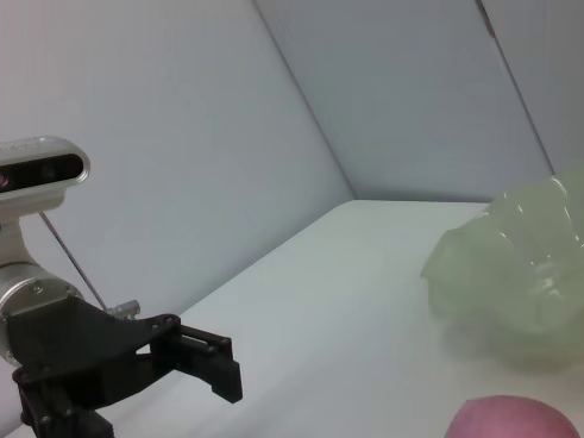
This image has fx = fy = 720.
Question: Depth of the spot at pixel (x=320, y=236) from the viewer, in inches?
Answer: Approximately 35.4in.

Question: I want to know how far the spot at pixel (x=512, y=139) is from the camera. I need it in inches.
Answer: Approximately 25.4in.

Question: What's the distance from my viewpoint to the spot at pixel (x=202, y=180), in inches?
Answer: Approximately 35.9in.

